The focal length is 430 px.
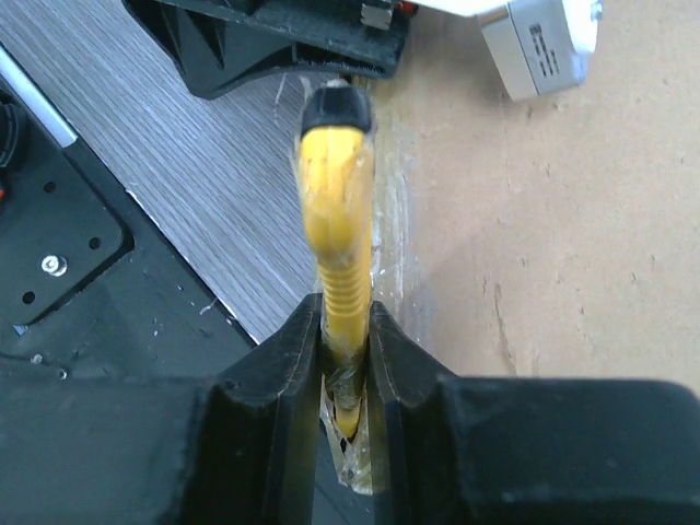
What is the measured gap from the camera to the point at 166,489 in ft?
0.097

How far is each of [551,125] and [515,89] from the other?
0.274 feet

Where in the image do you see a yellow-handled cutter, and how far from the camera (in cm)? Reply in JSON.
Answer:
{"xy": [334, 186], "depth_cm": 6.8}

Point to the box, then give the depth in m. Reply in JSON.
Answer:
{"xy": [547, 241], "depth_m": 0.215}

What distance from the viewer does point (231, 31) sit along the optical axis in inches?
6.53

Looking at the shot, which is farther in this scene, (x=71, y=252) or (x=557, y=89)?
(x=71, y=252)

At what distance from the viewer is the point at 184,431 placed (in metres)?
0.032

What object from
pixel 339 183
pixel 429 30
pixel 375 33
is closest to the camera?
pixel 339 183

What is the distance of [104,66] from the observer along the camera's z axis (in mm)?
240

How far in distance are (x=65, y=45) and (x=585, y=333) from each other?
0.321 m

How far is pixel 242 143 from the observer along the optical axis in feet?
0.750

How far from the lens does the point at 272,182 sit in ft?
0.734

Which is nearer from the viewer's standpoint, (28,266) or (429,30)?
(28,266)

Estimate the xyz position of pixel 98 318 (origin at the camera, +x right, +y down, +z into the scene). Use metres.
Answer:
(-0.124, 0.028, 0.209)

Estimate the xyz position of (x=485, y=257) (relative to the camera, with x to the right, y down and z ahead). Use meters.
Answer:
(0.067, -0.002, 0.214)

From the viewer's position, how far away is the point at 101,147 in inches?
9.06

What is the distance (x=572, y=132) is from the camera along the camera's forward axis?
0.741 ft

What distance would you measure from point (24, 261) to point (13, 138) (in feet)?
0.209

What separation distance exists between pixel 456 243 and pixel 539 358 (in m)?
0.068
